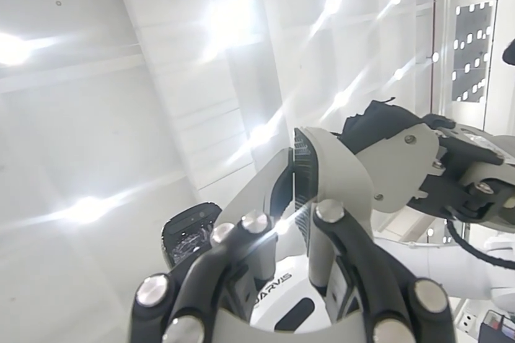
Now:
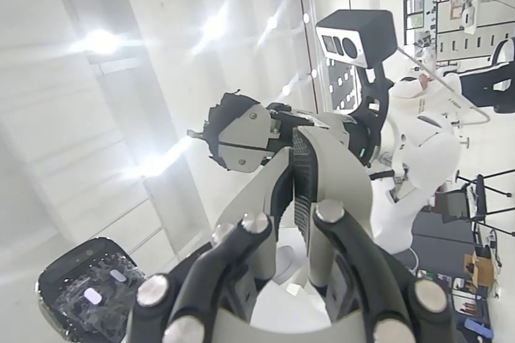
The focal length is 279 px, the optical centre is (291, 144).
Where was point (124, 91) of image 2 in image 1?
[245, 65]
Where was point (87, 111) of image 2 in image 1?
[215, 80]
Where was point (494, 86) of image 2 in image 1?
out of view
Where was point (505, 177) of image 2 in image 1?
out of view
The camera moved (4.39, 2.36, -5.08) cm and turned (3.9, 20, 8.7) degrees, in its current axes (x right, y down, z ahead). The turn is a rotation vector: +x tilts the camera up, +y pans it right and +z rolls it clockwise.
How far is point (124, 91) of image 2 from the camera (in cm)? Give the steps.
Match in image 1: (245, 65)
Lens distortion: small
With the camera's turn undone = (245, 65) rotated by (-3.9, -20, -8.7) degrees = (124, 93)
Disparity in y = 93 - 91 = 2 px, too small to triangulate
Depth by eye ≈ 374.3 cm
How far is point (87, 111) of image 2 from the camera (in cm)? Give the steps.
Match in image 1: (215, 80)
Lens distortion: small
With the camera's turn undone = (215, 80) rotated by (-3.9, -20, -8.7) degrees = (87, 112)
Disparity in y = 112 - 111 = 1 px, too small to triangulate
Depth by eye ≈ 312.5 cm
